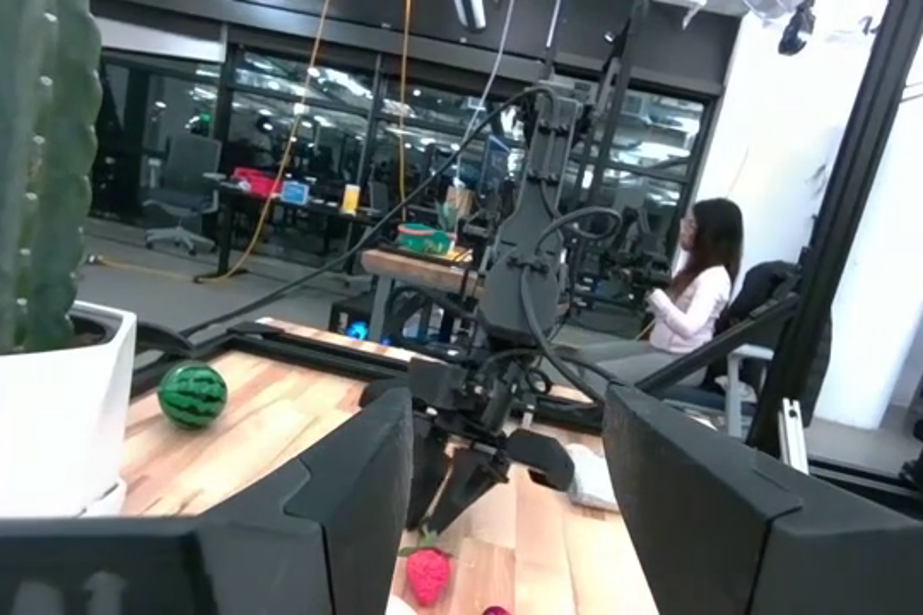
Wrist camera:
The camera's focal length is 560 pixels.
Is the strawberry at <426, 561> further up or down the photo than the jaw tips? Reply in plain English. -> The strawberry at <426, 561> is further down in the photo.
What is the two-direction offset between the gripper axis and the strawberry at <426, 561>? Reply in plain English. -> The gripper should go 30 millimeters to the left and 233 millimeters down.
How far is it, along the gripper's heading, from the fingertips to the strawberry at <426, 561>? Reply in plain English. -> Roughly 200 millimeters ahead of the tips.
